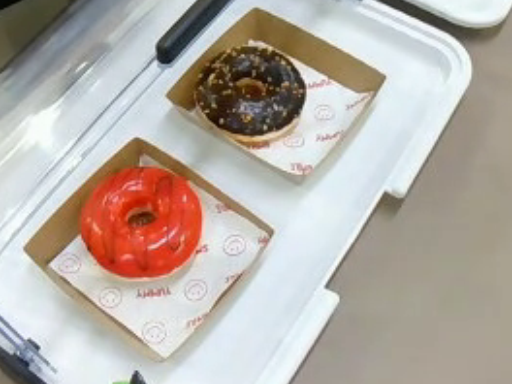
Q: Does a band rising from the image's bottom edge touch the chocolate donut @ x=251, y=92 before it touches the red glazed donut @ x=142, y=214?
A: no
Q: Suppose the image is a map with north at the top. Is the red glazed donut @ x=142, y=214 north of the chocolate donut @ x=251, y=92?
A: no
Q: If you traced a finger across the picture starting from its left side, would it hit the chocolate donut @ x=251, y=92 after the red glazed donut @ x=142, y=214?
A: yes
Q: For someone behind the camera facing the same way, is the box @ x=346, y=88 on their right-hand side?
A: yes
